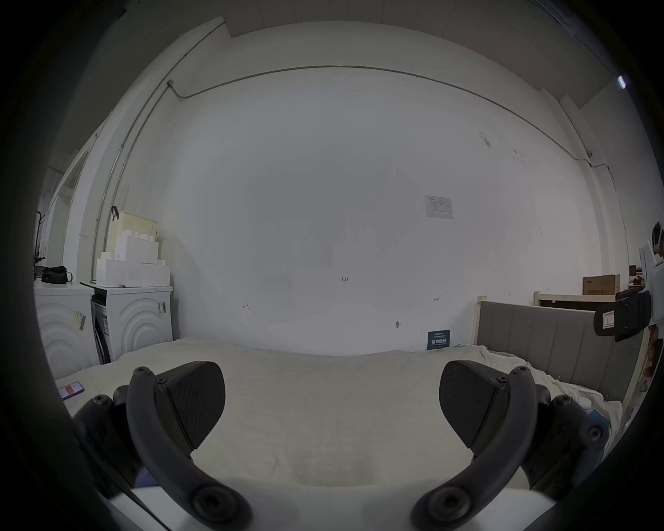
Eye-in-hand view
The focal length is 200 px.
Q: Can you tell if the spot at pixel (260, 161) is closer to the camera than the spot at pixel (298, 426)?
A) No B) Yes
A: A
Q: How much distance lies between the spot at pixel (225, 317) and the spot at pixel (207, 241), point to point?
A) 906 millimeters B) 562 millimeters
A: B
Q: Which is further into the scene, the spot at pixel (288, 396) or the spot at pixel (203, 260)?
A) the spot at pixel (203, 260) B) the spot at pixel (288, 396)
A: A
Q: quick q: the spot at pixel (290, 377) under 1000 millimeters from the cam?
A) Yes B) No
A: A
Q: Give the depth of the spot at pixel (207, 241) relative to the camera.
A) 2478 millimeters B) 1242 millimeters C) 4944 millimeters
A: B
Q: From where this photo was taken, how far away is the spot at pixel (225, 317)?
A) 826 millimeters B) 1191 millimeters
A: B
